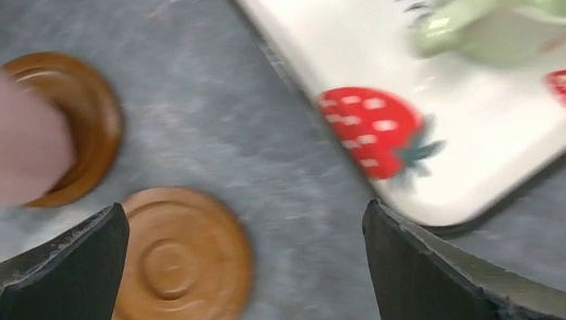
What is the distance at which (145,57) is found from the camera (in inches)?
12.91

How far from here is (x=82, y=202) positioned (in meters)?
0.317

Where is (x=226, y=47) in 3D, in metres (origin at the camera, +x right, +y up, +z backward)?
(-0.040, 0.079, -0.329)

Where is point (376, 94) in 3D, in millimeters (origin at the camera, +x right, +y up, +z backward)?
(63, 45, -323)

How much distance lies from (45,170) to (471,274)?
0.819 ft

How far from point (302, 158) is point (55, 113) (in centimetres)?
16.3

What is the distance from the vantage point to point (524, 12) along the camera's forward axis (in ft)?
0.786

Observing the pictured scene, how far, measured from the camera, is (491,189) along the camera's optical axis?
31.2 cm

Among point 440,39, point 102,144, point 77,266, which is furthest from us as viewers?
point 102,144

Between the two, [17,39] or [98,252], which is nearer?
[98,252]

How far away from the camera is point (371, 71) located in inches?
12.77

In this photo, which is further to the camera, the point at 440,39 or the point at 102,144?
the point at 102,144

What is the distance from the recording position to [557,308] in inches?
2.78

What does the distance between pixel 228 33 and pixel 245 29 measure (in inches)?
0.50

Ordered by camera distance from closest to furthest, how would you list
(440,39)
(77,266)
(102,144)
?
(77,266), (440,39), (102,144)

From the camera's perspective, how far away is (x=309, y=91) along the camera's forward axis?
1.051 feet

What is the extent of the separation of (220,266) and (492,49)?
0.716 ft

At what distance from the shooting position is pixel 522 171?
311 millimetres

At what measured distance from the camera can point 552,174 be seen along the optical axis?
322mm

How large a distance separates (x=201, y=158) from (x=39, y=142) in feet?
0.350

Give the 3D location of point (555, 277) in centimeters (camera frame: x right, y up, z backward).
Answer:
(17.7, -7.7, -31.5)

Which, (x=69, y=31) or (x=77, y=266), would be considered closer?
(x=77, y=266)

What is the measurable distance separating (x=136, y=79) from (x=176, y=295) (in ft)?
0.503
